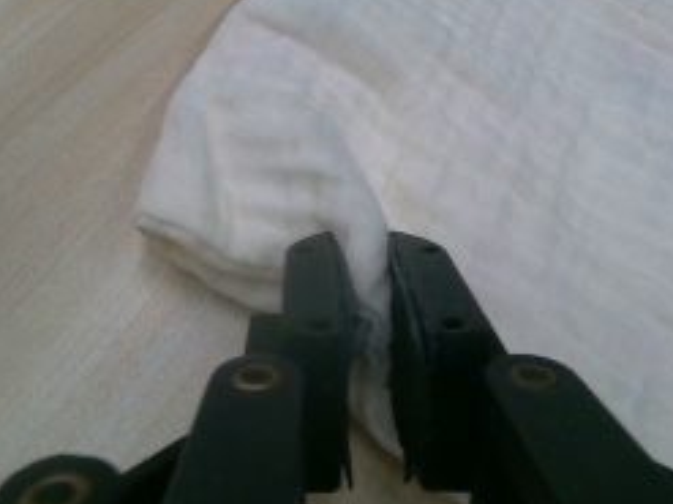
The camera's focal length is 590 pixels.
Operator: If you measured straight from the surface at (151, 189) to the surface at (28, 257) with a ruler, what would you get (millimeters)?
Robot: Straight line: 28 mm.
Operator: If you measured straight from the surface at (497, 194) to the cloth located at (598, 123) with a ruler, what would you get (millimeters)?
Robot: Straight line: 37 mm.
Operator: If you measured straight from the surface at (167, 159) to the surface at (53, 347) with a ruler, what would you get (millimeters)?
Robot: Straight line: 38 mm.
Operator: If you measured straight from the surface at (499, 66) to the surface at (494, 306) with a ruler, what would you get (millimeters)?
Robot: Straight line: 63 mm.
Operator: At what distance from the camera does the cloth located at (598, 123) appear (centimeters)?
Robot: It's about 15 cm away.
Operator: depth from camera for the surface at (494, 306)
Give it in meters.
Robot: About 0.12 m.
